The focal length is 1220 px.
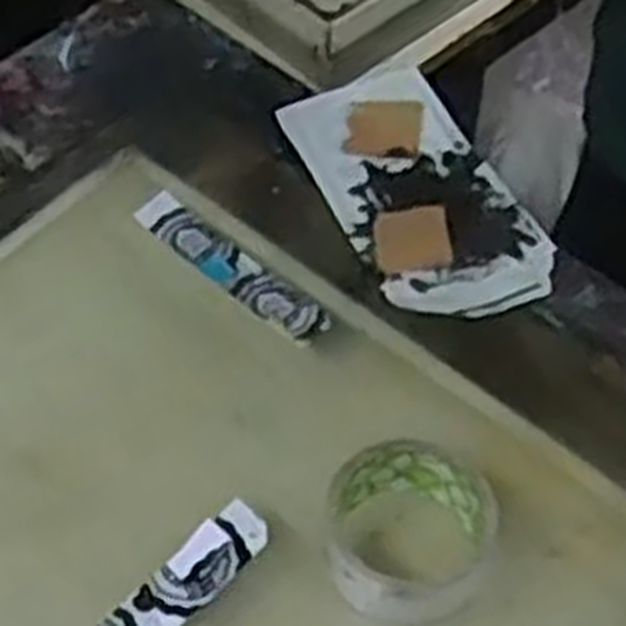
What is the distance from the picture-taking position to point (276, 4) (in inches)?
37.77

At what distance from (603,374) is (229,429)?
0.23 metres

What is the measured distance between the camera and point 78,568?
705mm

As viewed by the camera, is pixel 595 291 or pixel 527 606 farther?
pixel 595 291

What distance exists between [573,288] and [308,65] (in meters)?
0.30

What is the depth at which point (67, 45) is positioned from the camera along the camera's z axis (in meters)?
0.90

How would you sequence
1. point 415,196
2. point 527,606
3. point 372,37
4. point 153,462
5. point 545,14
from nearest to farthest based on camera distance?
point 527,606
point 153,462
point 415,196
point 372,37
point 545,14

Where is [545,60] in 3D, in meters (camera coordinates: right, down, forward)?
(0.241, -0.263, 1.309)

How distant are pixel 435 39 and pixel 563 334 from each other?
344 mm

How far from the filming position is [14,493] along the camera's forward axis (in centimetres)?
72.0

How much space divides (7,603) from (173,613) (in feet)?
0.36

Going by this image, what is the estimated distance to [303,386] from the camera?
29.36 inches

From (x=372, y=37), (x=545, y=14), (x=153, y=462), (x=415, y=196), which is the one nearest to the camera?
(x=153, y=462)

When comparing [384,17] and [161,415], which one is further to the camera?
[384,17]

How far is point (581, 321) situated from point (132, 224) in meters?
0.29

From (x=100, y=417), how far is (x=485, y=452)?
0.23m

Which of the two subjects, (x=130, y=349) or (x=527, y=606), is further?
(x=130, y=349)

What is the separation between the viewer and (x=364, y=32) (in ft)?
3.12

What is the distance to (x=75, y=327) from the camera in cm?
76.2

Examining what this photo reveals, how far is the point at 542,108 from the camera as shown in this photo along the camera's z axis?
1170 millimetres

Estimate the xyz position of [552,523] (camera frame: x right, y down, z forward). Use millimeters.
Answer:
(136, 121, 705)

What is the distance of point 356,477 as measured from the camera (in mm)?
676

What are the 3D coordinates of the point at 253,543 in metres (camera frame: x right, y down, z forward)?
(-0.033, 0.128, 0.673)
